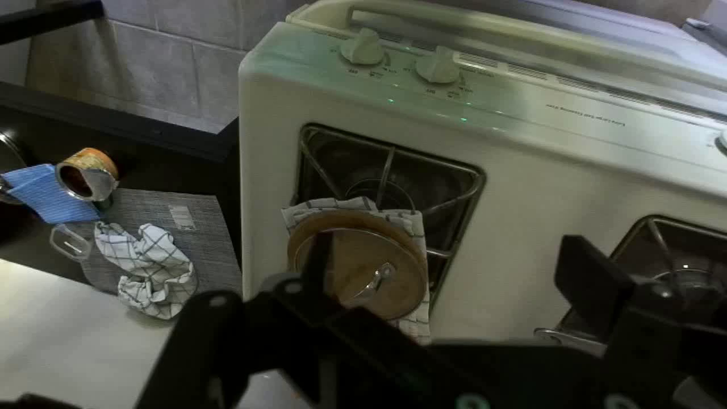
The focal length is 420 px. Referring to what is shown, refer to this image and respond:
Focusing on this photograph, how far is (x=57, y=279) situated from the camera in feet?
3.649

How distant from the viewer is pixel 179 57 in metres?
1.297

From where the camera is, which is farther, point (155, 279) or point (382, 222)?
point (155, 279)

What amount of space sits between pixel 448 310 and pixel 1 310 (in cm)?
113.1

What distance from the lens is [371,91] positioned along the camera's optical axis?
438 millimetres

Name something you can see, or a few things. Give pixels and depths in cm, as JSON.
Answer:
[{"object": "stove", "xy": [522, 211], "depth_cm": 47.4}]

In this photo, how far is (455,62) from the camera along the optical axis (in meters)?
0.448

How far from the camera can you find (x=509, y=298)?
557 millimetres

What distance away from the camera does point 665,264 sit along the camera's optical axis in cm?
47.2

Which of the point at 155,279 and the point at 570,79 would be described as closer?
the point at 570,79

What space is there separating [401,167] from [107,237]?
0.759 m

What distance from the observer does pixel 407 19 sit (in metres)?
0.489

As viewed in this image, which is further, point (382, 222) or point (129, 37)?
point (129, 37)

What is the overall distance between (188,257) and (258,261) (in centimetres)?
38.0

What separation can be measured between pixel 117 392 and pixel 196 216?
0.465m

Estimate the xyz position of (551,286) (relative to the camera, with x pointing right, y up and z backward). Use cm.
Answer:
(23.5, -10.3, -52.9)

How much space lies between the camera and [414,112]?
0.432 m

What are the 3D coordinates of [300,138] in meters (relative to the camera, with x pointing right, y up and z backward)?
(-0.077, 0.078, -0.483)
